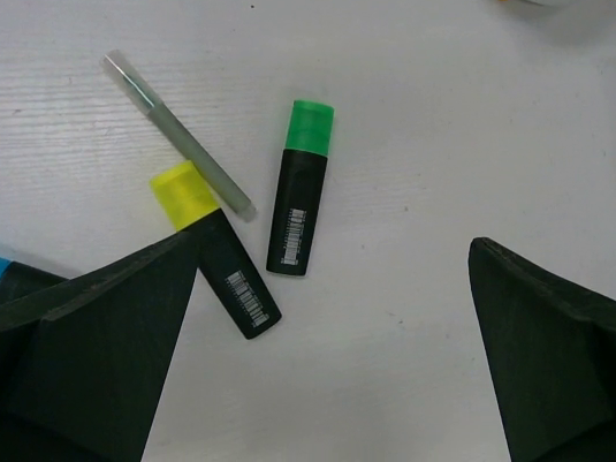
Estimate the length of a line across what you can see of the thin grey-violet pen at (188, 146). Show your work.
Actual size ≈ 12.3 cm
Endpoints: (107, 56), (253, 217)
Size in pixels = √((253 - 107)² + (217 - 56)²) = 217 px
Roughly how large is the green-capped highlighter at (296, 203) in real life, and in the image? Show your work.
Actual size ≈ 10.3 cm
Endpoints: (285, 274), (314, 103)
Size in pixels = √((314 - 285)² + (274 - 103)²) = 173 px
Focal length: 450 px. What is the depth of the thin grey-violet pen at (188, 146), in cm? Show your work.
Distance = focal length × actual size / size in pixels = 450 × 12.3 / 217 = 25.5 cm
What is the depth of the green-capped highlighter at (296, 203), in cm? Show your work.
Distance = focal length × actual size / size in pixels = 450 × 10.3 / 173 = 26.8 cm
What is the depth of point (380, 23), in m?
0.311
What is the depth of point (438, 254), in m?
0.302
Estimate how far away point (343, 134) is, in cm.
29.2
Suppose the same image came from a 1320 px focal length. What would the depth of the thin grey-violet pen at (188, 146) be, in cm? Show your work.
Distance = focal length × actual size / size in pixels = 1320 × 12.3 / 217 = 74.8 cm
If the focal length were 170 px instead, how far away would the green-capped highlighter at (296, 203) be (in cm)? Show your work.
Distance = focal length × actual size / size in pixels = 170 × 10.3 / 173 = 10.1 cm
